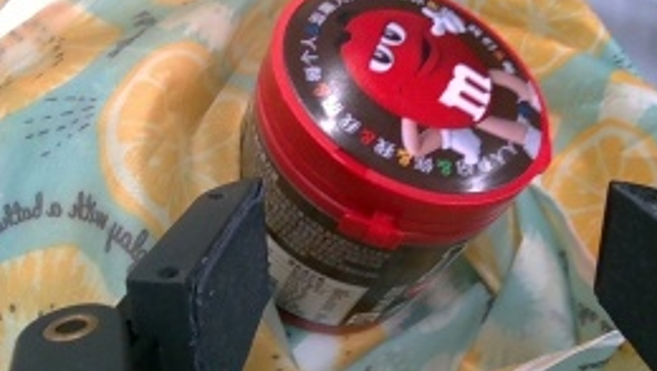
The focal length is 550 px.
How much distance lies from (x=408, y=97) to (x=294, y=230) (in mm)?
36

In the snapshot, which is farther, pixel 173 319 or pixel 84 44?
pixel 84 44

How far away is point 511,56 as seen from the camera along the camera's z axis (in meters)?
0.130

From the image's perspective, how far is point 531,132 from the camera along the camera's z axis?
4.62 inches

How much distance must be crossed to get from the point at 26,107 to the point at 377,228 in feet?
0.277

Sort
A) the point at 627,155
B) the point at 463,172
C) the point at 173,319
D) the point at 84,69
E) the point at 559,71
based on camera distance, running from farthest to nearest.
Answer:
1. the point at 559,71
2. the point at 627,155
3. the point at 84,69
4. the point at 463,172
5. the point at 173,319

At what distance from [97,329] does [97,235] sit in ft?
0.160

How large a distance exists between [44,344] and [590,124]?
0.163m

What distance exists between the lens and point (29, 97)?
0.434 ft

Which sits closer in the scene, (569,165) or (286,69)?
(286,69)

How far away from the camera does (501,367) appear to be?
0.500 feet

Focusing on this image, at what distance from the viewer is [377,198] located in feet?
0.336

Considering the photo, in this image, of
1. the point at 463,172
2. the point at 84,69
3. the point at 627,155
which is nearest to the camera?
the point at 463,172

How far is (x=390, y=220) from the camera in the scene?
10.6cm

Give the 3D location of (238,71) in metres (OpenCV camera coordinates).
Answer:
(-0.022, -0.029, 0.143)

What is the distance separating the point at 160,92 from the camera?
126mm

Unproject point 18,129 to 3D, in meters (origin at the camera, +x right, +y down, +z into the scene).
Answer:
(-0.067, -0.012, 0.127)

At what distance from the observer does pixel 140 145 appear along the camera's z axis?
0.119 meters

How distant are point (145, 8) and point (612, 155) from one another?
0.462 feet

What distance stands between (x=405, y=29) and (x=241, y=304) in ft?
0.231

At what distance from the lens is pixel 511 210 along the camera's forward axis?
0.170 meters

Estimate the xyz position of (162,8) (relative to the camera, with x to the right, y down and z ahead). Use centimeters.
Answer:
(-4.3, -4.6, 14.9)
